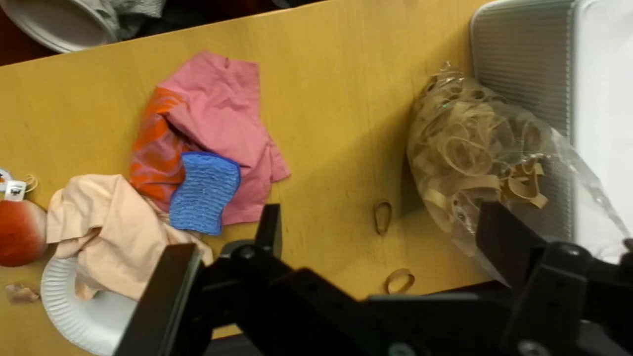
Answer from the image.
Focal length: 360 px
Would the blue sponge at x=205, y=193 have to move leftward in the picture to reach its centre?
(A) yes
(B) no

B

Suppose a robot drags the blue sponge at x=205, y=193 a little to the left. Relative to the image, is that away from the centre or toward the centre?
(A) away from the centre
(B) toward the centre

A

